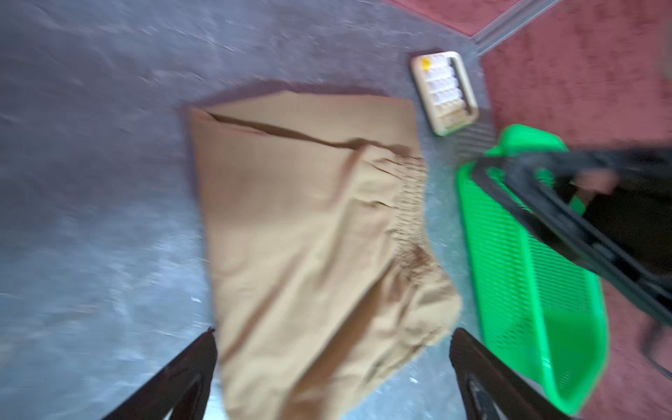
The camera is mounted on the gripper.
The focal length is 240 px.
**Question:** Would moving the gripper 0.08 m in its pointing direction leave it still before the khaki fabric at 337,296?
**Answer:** Yes.

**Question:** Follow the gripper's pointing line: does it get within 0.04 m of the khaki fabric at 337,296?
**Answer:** No.

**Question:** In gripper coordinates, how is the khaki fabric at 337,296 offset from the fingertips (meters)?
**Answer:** 0.006 right, 0.082 down and 0.104 forward

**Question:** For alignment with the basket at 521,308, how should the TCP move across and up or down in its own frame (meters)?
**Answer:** 0.255 right and 0.165 down

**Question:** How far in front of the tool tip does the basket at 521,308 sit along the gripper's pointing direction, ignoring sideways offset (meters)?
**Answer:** 0.161

